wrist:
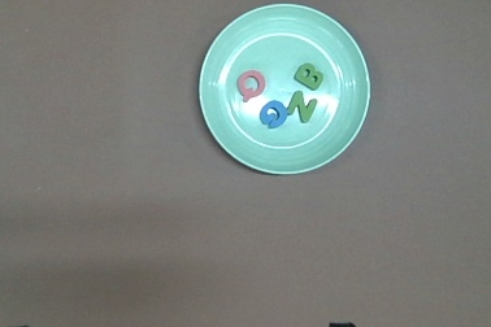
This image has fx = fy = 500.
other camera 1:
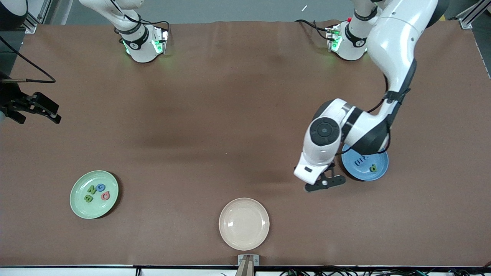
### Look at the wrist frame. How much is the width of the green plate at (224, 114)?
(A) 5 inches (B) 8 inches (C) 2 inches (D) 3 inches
(B)

